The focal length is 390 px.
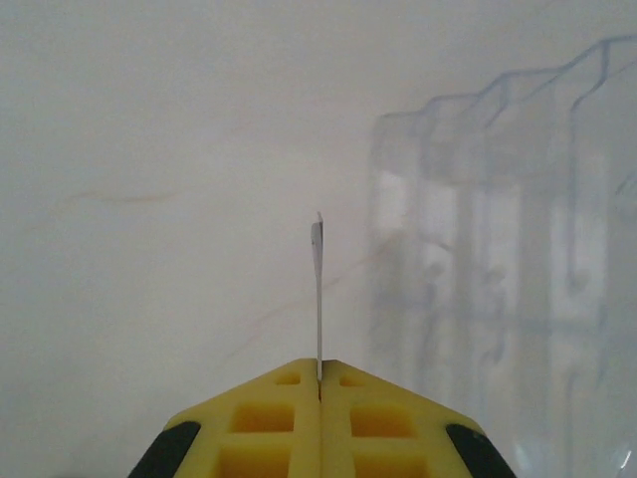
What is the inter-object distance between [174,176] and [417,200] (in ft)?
0.515

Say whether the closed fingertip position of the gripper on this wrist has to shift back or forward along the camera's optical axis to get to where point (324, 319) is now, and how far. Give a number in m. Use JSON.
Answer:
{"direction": "forward", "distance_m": 0.143}

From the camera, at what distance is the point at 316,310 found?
23.8 cm

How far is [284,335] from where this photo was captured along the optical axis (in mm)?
242

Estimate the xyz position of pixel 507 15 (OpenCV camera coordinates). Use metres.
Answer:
(0.109, -0.128, 0.222)

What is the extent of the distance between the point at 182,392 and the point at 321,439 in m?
0.223

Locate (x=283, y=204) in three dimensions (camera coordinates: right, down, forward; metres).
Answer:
(-0.021, -0.021, 0.244)

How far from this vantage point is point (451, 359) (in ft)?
0.731

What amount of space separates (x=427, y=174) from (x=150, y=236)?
0.182 m

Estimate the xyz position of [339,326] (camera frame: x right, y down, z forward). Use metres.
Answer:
(0.014, 0.052, 0.235)

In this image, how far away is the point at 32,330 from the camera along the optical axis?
0.904ft

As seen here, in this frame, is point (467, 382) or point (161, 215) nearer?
point (467, 382)

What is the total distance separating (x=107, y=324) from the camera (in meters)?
0.265

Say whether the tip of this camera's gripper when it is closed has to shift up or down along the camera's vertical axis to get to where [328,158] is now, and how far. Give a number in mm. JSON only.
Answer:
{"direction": "up", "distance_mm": 83}

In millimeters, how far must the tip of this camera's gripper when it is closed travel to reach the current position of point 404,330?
144

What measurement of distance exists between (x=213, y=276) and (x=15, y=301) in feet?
0.508

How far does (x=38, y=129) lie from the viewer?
27.9 cm

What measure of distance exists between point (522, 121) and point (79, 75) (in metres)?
0.294

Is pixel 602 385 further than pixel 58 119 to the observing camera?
No

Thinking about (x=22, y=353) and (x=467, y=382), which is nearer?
(x=467, y=382)

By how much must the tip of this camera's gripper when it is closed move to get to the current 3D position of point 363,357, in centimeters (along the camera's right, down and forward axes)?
(2.7, 3.6, 13.8)

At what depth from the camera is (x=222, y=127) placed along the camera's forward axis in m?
0.253

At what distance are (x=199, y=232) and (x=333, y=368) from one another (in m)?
0.190

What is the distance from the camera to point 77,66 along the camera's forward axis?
27.5cm

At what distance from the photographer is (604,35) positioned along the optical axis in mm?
212
